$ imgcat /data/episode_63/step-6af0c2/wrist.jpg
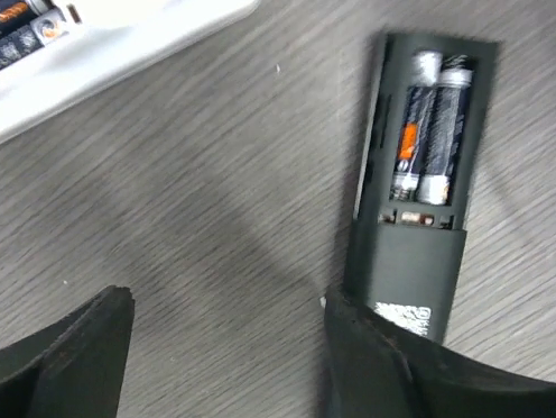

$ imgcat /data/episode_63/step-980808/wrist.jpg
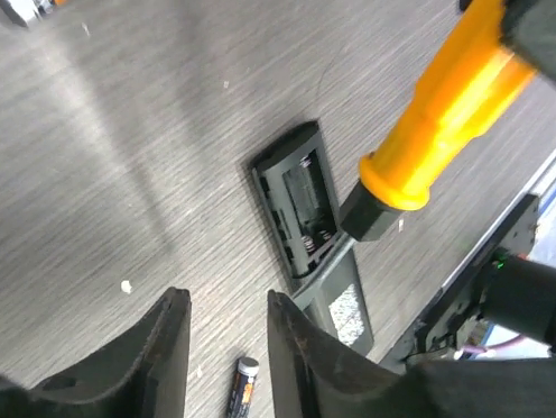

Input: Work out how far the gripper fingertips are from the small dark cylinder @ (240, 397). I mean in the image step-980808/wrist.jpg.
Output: The gap is 0.085m.
